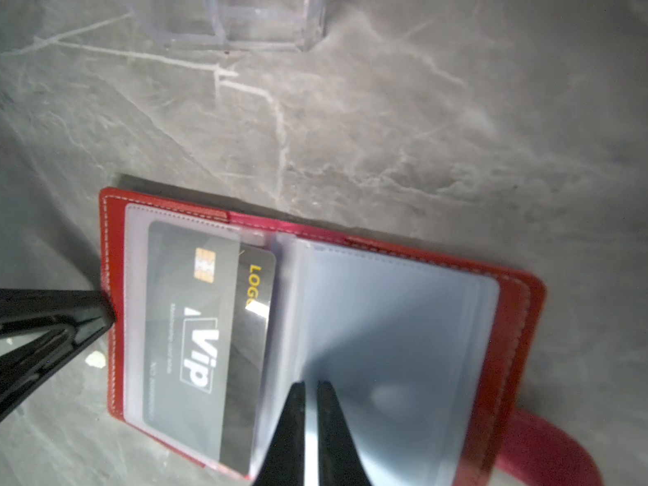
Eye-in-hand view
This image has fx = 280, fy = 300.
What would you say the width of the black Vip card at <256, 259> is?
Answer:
1.3 cm
